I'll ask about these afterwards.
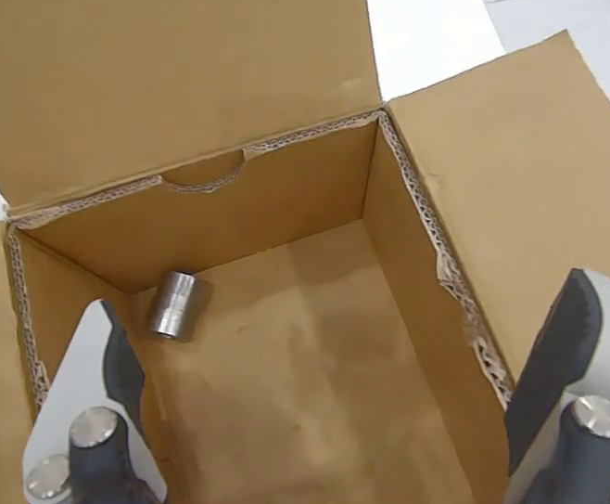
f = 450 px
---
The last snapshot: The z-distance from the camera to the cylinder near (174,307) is 36.8 cm.
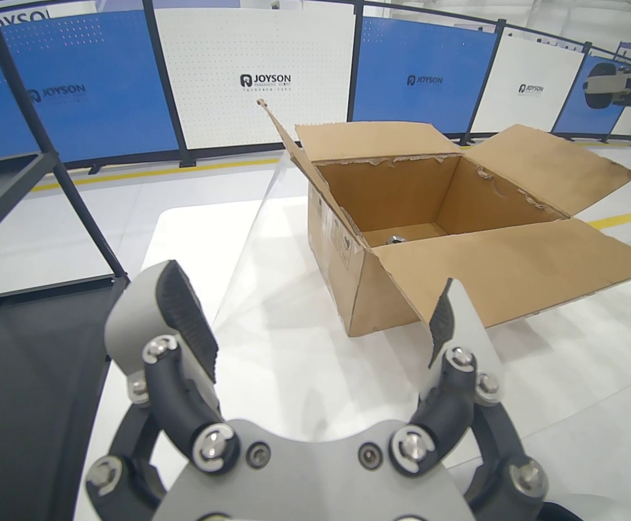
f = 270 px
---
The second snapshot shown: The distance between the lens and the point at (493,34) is 235.5 cm.
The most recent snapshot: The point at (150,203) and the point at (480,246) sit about 212.8 cm from each other.
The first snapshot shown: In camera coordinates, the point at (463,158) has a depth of 25.8 cm.
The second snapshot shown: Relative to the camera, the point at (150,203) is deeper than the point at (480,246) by 160.0 cm.
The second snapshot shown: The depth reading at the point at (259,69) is 207.4 cm.
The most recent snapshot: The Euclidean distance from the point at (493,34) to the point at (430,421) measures 353.7 cm.
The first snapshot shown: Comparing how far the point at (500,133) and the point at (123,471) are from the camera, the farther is the point at (500,133).
